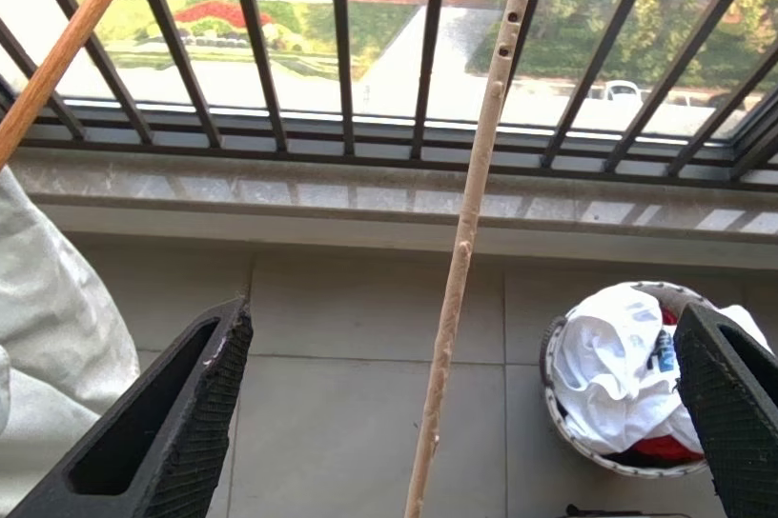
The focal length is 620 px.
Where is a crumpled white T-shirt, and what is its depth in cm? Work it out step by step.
Pixel: (620, 375)
Opposite edges: (599, 291), (633, 444)
Size in pixels = √((633 - 599)² + (444 - 291)²) = 157 px
True size ≈ 26.2 cm
Distance from the camera = focal length · true size / size in pixels = 620 · 26.2 / 157 = 103.5 cm
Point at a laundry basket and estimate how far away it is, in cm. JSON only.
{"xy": [562, 411], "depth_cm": 108.6}
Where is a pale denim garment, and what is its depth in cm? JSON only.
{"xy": [41, 298], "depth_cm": 61.7}
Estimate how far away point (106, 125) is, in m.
1.137
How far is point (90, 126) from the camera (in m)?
1.135
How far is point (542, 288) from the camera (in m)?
1.448
